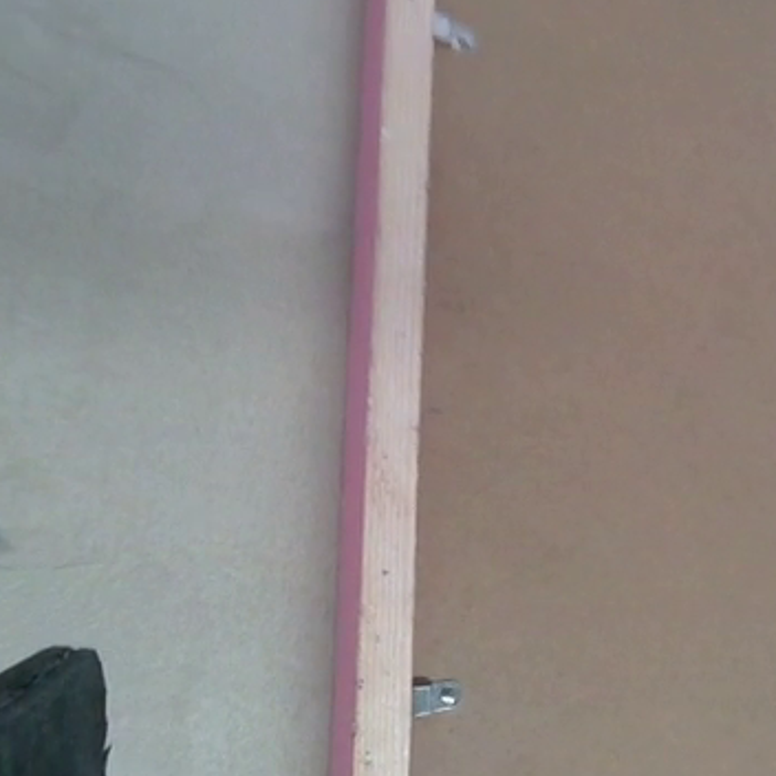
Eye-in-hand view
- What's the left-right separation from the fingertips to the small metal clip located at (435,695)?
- left 0.3 in
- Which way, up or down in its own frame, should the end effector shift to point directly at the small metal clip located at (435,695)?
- down
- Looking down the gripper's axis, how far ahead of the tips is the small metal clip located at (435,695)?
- 4.0 in
